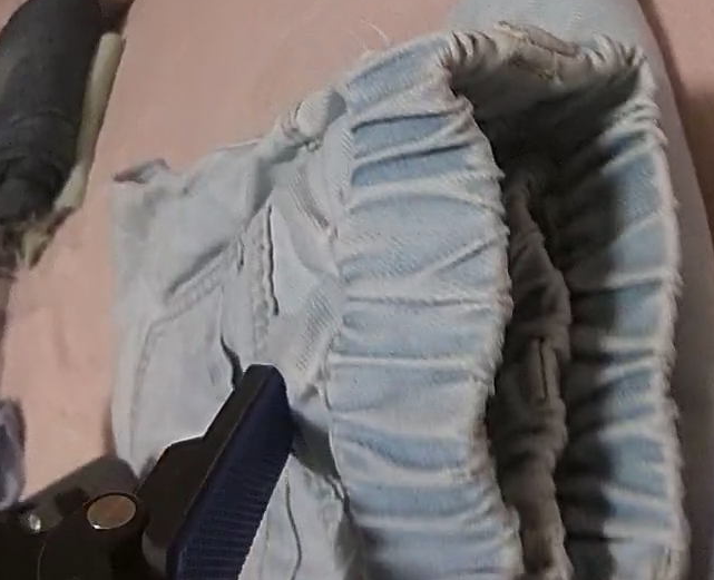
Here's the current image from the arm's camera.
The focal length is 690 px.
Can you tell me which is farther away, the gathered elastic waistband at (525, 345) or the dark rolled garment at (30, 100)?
Farther: the dark rolled garment
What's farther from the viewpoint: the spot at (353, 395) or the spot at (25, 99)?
Looks like the spot at (25, 99).
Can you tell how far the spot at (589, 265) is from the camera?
Around 0.097 m.
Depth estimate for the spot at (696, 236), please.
The depth is 0.091 m.
